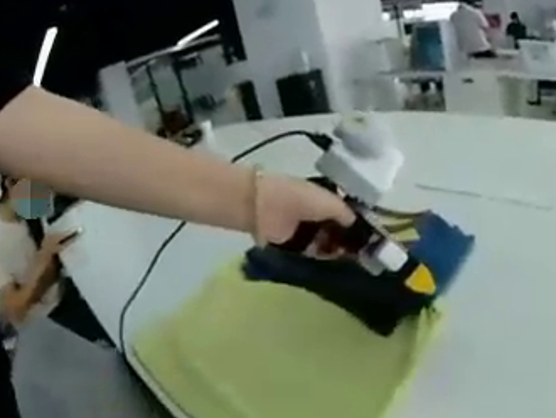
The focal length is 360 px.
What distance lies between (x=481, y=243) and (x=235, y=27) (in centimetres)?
369.6

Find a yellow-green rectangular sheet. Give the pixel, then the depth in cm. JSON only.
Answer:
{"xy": [277, 383], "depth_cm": 34.1}

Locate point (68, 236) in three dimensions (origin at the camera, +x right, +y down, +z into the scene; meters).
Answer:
(-0.817, 0.063, 1.207)

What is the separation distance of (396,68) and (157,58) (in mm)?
4910

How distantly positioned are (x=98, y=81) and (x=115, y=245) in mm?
5920

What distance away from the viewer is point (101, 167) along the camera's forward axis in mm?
274

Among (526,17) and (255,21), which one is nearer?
(255,21)

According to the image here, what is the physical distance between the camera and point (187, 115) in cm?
632.7

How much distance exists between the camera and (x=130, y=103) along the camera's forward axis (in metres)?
5.995

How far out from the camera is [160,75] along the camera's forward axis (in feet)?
19.820

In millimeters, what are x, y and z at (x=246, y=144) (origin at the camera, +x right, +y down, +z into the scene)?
(-129, -258, 1407)

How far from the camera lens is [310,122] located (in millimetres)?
1441

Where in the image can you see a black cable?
(149, 267)

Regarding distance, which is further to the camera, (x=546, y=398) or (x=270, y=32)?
(x=270, y=32)

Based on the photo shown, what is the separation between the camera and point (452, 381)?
0.270 meters

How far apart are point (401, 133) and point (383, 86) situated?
8.557ft

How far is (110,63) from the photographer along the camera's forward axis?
17.375 ft

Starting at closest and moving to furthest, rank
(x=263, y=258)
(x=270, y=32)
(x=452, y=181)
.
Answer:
1. (x=263, y=258)
2. (x=452, y=181)
3. (x=270, y=32)

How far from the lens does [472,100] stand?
2161 mm
